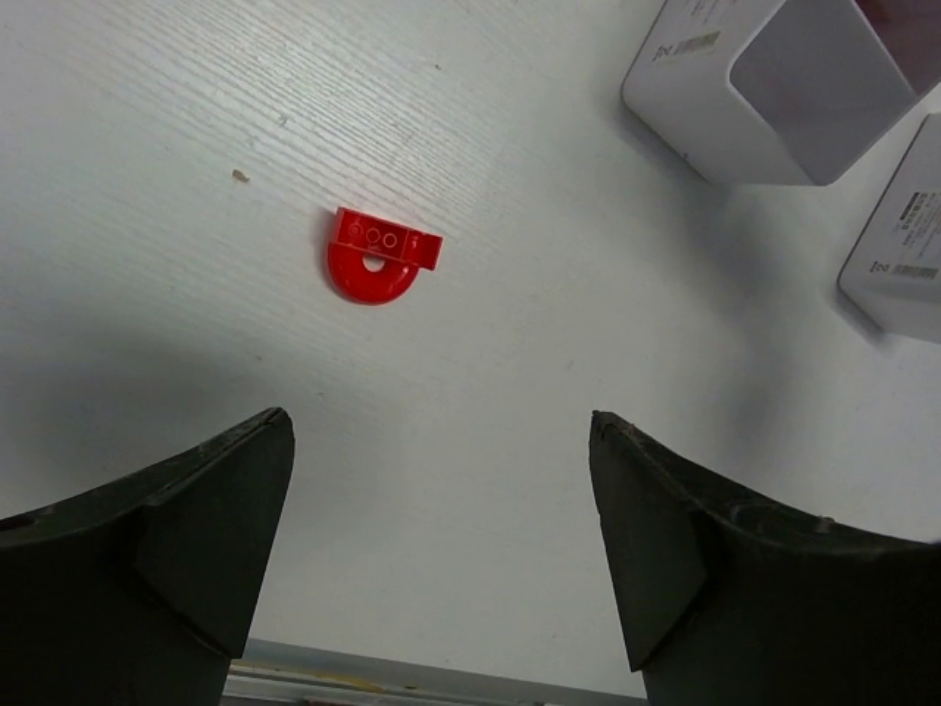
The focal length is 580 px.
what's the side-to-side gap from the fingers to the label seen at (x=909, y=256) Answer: About 30.4 centimetres to the right, I think.
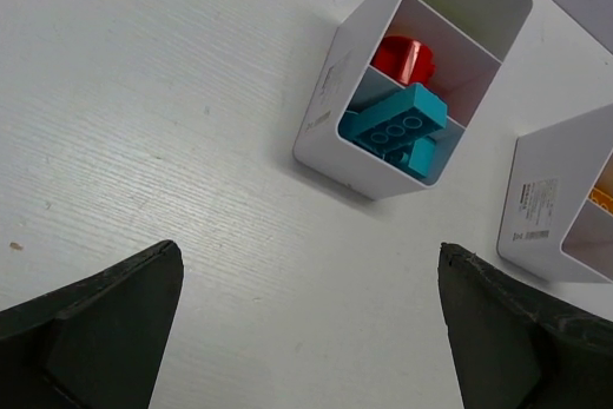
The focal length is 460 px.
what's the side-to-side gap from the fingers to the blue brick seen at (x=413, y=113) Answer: About 6.3 centimetres to the right, I think.
